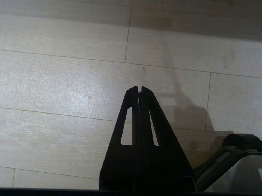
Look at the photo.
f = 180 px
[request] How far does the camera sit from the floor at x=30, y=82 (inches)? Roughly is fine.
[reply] 23 in
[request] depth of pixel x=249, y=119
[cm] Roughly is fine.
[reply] 59 cm
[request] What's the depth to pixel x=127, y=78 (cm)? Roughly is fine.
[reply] 59 cm
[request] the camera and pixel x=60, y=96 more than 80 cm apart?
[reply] No
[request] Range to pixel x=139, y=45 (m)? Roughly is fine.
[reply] 0.60 m
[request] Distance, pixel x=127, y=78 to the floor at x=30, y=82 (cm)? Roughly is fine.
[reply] 33 cm
